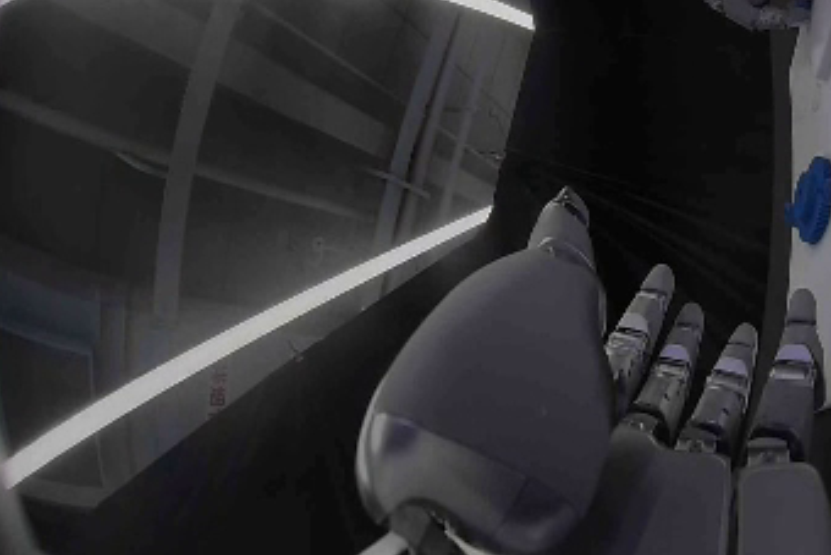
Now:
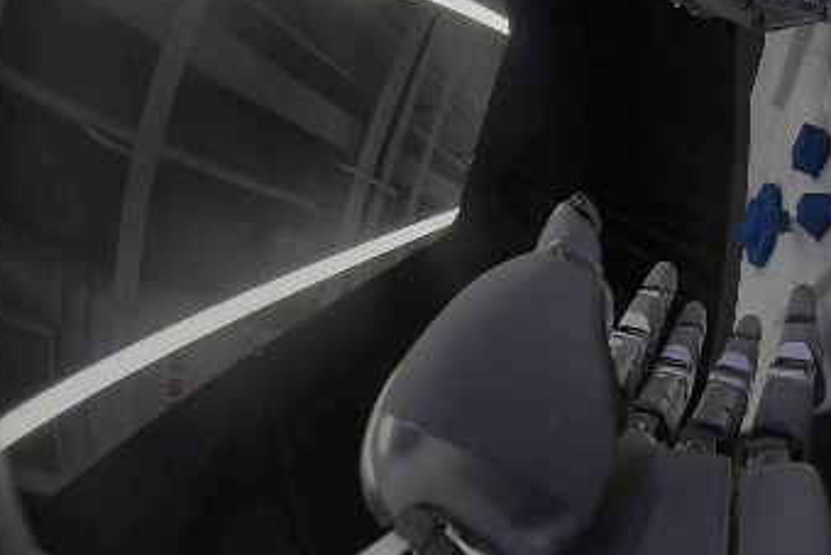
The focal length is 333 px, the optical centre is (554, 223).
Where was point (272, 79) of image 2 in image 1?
[301, 92]
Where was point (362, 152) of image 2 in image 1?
[394, 157]
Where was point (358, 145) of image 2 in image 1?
[389, 150]
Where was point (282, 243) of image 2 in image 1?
[318, 251]
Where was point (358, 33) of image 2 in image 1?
[382, 40]
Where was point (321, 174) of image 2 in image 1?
[354, 182]
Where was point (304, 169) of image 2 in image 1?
[337, 178]
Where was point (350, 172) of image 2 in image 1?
[383, 177]
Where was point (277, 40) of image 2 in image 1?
[303, 54]
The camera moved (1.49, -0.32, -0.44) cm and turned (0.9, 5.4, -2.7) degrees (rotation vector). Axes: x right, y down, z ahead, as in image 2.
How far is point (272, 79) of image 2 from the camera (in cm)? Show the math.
In image 1: (301, 92)
Lens distortion: too large to triangulate
Depth by eye ≈ 148.6 cm
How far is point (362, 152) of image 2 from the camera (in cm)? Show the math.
In image 1: (394, 157)
Lens distortion: too large to triangulate
Depth by eye ≈ 208.6 cm
